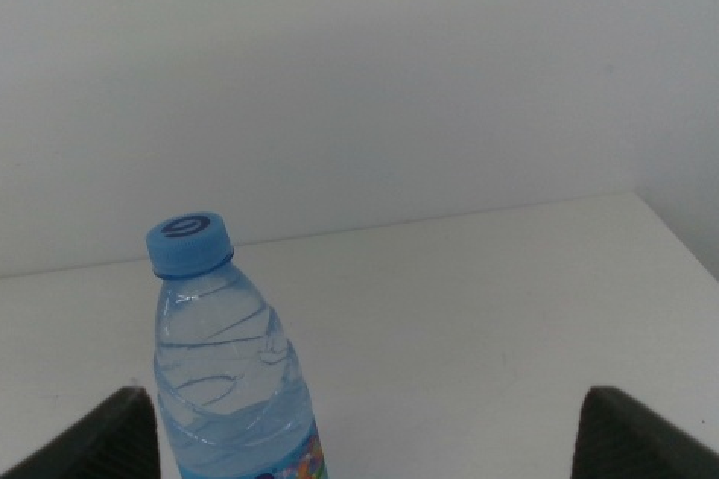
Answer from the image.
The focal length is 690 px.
The remaining forward travel before the fingers are even with the bottle is 142 mm.
The bottle lies to the gripper's left.
